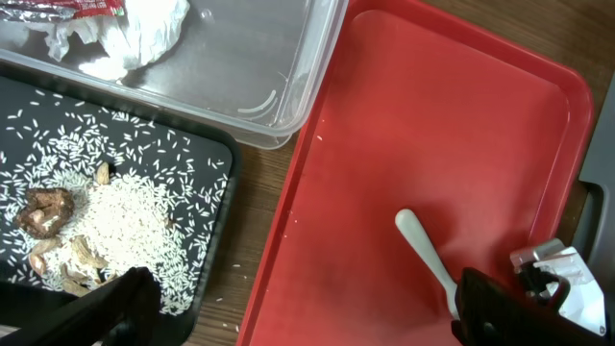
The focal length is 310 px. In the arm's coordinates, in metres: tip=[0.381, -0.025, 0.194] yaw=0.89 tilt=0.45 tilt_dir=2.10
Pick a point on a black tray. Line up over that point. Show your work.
Black tray: at (26, 302)
Spot straight below the gripper: (271, 200)
Error right in the picture ≈ -0.201 m
Error up in the picture ≈ -0.082 m
Picture right, in the arm's axes = (cos(yaw), sin(yaw)) = (cos(0.89), sin(0.89)) = (0.629, 0.777)
Picture up, in the arm's axes = (-sin(yaw), cos(yaw)) = (-0.777, 0.629)
Move = error right · picture right + error up · picture up = -0.201 · (0.629, 0.777) + (-0.082) · (-0.777, 0.629) = (-0.063, -0.208) m
New position = tip + move = (0.381, -0.025) + (-0.063, -0.208) = (0.318, -0.233) m
Distance to move = √((-0.063)² + (-0.208)²) = 0.217 m
Lined up already (within 0.02 m)? 0.217 ≥ 0.02, so no
